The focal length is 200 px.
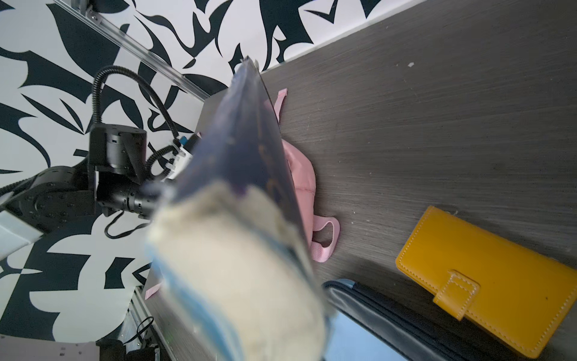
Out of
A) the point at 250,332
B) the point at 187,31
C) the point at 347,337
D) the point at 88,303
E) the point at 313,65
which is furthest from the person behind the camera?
the point at 88,303

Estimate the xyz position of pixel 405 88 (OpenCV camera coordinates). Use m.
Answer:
(0.185, -0.126, 0.289)

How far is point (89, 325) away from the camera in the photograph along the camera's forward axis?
2.139 feet

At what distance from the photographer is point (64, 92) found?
0.580 m

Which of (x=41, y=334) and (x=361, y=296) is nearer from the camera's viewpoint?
(x=361, y=296)

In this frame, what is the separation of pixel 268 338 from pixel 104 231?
0.819m

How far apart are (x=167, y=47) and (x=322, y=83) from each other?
54.9 cm

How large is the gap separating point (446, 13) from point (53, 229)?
1.990ft

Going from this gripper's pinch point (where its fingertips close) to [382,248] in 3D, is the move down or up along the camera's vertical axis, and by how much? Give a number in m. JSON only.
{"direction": "down", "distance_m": 0.028}

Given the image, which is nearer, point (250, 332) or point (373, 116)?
point (250, 332)

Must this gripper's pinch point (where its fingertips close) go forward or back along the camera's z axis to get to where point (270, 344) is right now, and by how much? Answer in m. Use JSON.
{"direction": "back", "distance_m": 0.030}

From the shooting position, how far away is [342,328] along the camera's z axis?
8.64 inches

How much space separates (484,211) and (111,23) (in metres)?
0.954

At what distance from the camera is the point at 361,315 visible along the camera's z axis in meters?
0.212

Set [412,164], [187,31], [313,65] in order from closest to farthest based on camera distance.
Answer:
1. [412,164]
2. [313,65]
3. [187,31]

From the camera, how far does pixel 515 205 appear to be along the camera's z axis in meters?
0.193

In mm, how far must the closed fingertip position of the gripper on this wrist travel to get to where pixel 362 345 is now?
176

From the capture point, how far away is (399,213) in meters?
0.253

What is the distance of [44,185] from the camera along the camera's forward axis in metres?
0.254

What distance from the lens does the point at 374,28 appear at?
14.23 inches

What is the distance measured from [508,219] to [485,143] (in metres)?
0.078

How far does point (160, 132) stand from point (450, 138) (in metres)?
0.837

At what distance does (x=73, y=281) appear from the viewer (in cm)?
61.9

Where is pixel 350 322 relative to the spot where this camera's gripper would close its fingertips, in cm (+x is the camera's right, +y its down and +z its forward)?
(8.1, 9.0, 12.2)

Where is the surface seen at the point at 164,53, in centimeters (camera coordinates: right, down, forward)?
(-37.4, -40.4, 67.6)

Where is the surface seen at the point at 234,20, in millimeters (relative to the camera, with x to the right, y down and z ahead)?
(-102, -369, 491)
